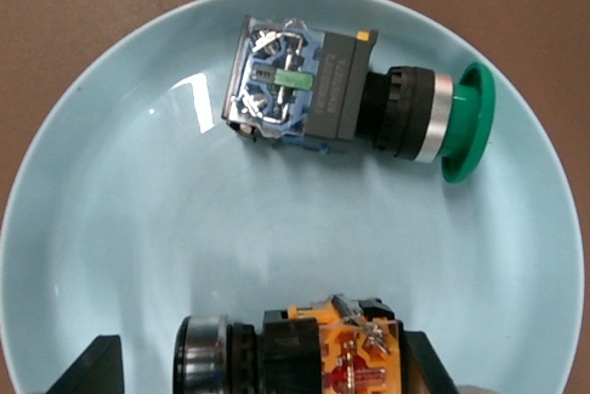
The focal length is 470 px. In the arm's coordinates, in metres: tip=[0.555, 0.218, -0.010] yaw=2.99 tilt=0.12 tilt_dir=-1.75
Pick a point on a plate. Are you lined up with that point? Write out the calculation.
Plate: pixel (148, 219)
Where the gripper would land: (264, 343)
Offset right in the picture ≈ -0.039 m
Offset up in the picture ≈ 0.045 m
Picture right, in the arm's axes = (cos(yaw), sin(yaw)) = (cos(2.99), sin(2.99)) = (-0.989, 0.151)
Picture up, in the arm's axes = (-sin(yaw), cos(yaw)) = (-0.151, -0.989)
Move = offset right × picture right + offset up × picture up = -0.039 × (-0.989, 0.151) + 0.045 × (-0.151, -0.989) = (0.032, -0.050) m
Target = tip + move = (0.555, 0.218) + (0.032, -0.050) = (0.587, 0.168) m
Length of the move = √(0.032² + (-0.050)²) = 0.059 m
Lined up (within 0.02 m)? 0.059 ≥ 0.02, so no
